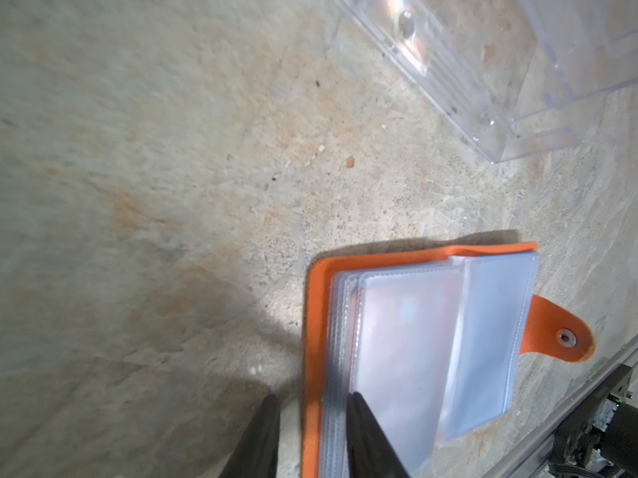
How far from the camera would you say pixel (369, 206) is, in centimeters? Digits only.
10.4

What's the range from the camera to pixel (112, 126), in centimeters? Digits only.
6.2

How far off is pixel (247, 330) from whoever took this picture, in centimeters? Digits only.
8.5

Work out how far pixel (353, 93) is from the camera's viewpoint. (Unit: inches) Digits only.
3.7

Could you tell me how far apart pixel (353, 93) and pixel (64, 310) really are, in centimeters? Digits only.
10.1

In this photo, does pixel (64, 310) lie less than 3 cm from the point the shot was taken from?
no

